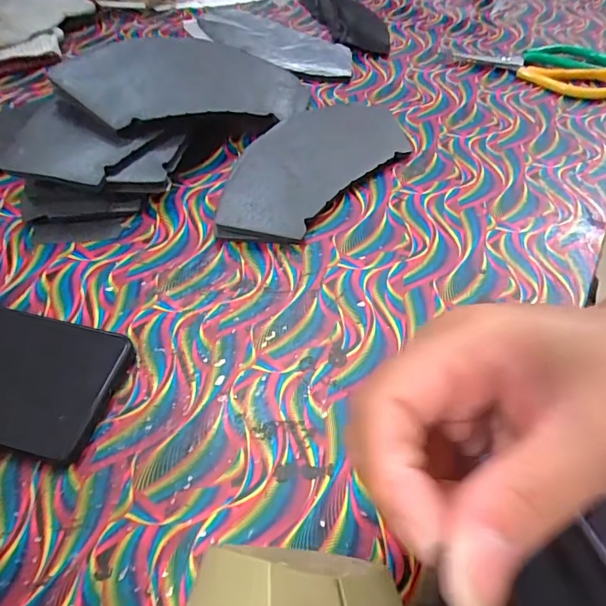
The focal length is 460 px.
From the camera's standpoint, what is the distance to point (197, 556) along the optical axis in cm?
21.2

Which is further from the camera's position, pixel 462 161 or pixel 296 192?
pixel 462 161

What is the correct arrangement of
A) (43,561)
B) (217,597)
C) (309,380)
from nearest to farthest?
1. (217,597)
2. (43,561)
3. (309,380)

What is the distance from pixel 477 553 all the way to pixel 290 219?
10.50 inches

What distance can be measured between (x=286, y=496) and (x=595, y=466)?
0.15m

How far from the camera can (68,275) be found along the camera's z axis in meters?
0.32

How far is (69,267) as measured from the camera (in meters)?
0.32

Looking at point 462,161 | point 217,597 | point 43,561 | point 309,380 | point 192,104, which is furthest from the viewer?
point 462,161

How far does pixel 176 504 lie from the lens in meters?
0.23

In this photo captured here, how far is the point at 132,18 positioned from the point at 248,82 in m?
0.27

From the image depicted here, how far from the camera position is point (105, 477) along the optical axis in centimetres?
23.4

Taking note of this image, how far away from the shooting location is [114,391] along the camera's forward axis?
0.26 meters

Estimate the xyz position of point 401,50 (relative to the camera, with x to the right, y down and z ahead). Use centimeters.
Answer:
(11.6, -29.7, 53.8)

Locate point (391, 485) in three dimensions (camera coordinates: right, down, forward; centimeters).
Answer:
(2.3, 4.8, 11.9)

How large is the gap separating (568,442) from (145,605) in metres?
0.19

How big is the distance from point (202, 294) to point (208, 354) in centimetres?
4.7

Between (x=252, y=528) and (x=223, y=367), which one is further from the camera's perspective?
(x=223, y=367)

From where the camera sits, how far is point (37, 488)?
230 mm

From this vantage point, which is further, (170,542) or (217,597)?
(170,542)

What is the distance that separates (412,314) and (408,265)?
0.04 meters

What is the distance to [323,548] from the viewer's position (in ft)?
0.70

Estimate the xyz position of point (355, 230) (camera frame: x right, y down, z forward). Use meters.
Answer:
(0.040, -0.056, 0.350)

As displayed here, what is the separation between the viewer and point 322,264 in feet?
1.08
